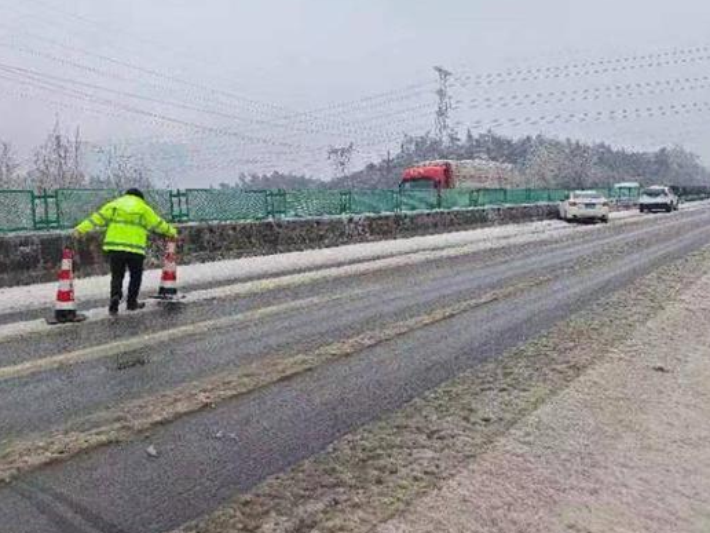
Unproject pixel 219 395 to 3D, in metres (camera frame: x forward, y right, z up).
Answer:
(5.16, -1.09, -1.04)

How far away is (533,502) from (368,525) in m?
0.90

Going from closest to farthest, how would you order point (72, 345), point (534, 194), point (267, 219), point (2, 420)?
1. point (2, 420)
2. point (72, 345)
3. point (267, 219)
4. point (534, 194)

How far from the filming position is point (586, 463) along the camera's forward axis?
3.94m

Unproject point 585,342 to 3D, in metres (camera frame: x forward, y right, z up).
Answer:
(6.95, 2.43, -0.80)

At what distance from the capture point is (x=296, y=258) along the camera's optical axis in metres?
17.5

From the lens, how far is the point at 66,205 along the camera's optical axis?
1398 centimetres

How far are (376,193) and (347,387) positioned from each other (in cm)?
2081

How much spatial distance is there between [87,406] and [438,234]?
77.6 feet

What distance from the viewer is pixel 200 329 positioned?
7762 mm

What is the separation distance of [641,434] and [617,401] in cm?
64

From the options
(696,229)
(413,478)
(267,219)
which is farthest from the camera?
(696,229)

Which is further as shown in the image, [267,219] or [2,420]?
[267,219]

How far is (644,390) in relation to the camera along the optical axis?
17.5 ft

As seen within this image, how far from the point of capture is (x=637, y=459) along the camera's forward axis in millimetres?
4035

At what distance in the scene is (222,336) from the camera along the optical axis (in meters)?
7.37

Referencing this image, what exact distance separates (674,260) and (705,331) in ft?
26.2

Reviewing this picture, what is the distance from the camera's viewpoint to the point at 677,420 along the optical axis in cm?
468

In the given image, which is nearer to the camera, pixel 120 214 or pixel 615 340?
pixel 615 340

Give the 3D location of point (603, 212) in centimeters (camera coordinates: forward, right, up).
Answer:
(3423, 1291, 280)

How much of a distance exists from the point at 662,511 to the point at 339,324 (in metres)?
5.09

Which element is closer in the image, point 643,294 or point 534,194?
point 643,294

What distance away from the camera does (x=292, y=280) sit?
12583mm
